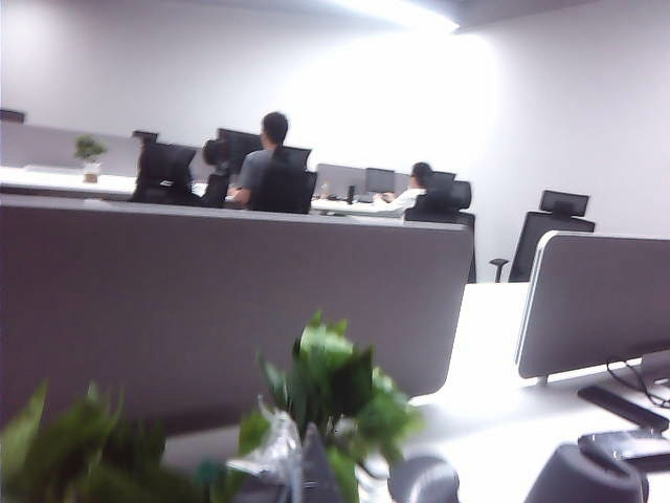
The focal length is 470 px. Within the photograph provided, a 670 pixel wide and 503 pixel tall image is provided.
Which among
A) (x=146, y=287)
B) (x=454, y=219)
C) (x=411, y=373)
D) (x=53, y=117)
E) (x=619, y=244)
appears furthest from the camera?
(x=53, y=117)

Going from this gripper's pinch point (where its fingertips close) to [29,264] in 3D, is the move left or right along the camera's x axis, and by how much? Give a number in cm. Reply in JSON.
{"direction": "left", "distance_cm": 33.2}

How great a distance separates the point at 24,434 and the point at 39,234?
0.26 meters

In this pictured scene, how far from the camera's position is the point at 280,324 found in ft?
2.26

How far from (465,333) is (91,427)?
1143 mm

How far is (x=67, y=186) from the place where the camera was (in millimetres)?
3037

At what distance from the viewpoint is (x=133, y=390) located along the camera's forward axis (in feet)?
1.99

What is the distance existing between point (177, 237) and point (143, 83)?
15.599ft

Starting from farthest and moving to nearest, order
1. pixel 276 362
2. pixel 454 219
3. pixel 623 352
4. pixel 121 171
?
pixel 121 171 → pixel 454 219 → pixel 623 352 → pixel 276 362

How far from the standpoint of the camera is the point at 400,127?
5.16 metres

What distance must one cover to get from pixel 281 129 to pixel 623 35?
2700 mm

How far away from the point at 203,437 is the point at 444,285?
0.45m

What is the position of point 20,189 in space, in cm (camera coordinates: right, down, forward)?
(-199.8, -39.3, 294.7)

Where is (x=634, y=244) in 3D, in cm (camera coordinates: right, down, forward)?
(65.9, -1.8, 108.2)

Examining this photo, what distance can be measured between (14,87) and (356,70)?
3.26 m

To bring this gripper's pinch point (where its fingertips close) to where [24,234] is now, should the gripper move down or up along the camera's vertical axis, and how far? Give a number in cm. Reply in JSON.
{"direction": "up", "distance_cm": 5.8}

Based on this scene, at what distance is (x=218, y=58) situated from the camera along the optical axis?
4868 millimetres

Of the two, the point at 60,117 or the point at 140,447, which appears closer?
the point at 140,447

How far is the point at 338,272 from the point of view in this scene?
71.7cm

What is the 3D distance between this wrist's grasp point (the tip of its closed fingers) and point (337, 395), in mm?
362

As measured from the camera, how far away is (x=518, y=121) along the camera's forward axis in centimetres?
444.3

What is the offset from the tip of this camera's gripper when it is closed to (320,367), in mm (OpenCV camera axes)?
(-12, 70, 351)

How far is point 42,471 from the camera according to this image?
1.013ft

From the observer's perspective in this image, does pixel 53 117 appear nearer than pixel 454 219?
No

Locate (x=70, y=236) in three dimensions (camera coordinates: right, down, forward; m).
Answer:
(-0.305, -0.018, 0.533)

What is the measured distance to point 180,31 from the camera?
15.550 ft

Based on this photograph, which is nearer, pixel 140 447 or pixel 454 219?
pixel 140 447
